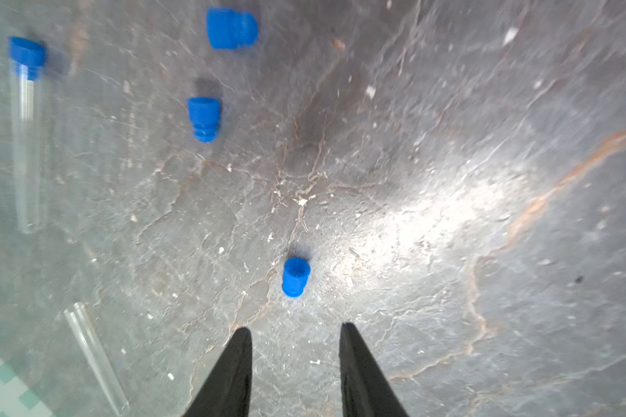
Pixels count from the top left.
Does the direction the gripper faces take it within 0.8 centimetres of the blue stopper at (295, 276)?
(1) Yes
(2) No
2
How far must you still advance to be level with the blue stopper at (295, 276)?
(1) 6 centimetres
(2) 9 centimetres
1
